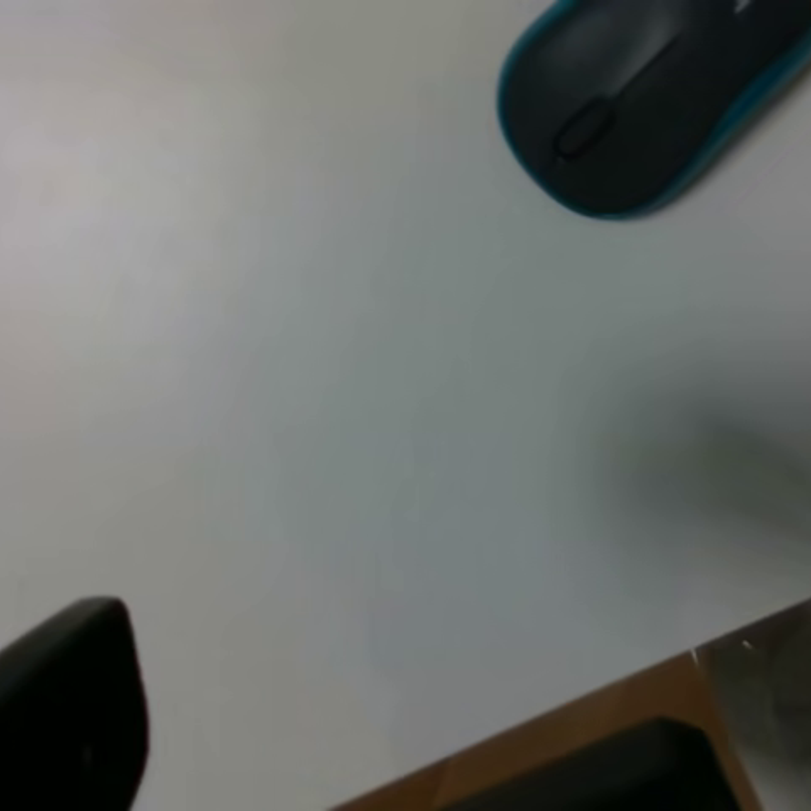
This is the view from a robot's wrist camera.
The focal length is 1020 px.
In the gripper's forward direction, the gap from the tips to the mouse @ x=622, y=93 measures 7.1 inches.
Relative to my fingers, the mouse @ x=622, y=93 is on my right.
